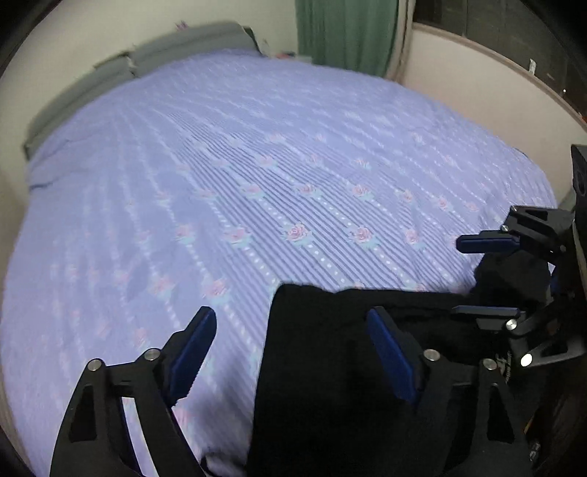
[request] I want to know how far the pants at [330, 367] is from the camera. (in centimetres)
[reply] 16.0 centimetres
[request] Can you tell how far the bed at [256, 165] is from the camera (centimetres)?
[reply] 31.0 centimetres
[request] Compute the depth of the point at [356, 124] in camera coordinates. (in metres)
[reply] 0.389 metres
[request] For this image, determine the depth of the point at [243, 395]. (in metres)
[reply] 0.156 metres
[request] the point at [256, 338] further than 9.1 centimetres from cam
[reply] Yes
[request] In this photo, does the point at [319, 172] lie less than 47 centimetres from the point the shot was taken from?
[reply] Yes
